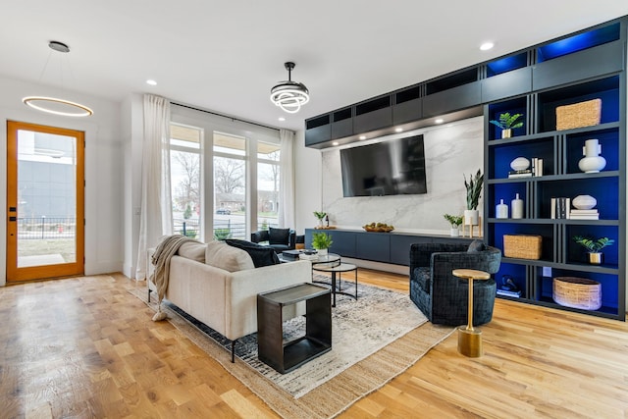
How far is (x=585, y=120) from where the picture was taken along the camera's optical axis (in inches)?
131

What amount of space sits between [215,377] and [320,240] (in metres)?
2.23

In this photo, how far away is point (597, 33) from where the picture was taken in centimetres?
331

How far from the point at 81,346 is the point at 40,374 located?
43 cm

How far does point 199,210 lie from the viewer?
20.1ft

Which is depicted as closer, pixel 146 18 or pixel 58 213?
pixel 146 18

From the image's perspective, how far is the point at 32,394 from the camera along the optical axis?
1.91 m

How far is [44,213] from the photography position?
4.91 meters

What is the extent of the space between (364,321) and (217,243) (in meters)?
1.68

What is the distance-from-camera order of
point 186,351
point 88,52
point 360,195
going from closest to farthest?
point 186,351
point 88,52
point 360,195

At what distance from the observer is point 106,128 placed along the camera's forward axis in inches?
214

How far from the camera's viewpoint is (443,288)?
2924 millimetres

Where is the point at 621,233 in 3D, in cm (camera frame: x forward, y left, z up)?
(314, -322, -25)

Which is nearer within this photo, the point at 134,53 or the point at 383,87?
the point at 134,53

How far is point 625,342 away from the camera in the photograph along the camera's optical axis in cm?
264

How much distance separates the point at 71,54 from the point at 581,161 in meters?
6.30

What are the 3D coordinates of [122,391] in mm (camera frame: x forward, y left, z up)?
(1954, 1250, -1183)

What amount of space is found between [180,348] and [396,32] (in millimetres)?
3832

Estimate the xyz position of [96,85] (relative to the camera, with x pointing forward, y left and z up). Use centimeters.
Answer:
(481, 349, 198)

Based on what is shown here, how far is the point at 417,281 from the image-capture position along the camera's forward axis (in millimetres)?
3455

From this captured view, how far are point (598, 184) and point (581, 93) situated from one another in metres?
1.12

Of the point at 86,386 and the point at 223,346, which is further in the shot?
the point at 223,346

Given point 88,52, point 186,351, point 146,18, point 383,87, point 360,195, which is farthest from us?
point 360,195
